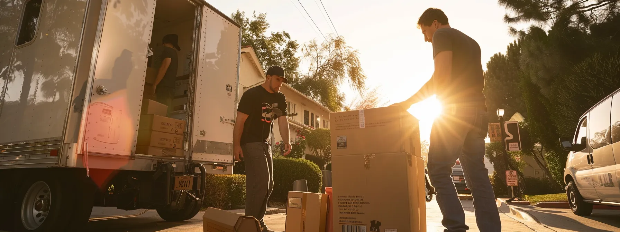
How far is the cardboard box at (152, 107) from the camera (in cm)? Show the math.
Edges: (141, 106), (167, 108)
True size ≈ 34.8 cm
Apparent size = √((167 − 141)² + (108 − 106)²) = 26 px
Focal length ≈ 380 px
Depth = focal length × true size / apparent size = 380 × 34.8 / 26 = 508.6 cm
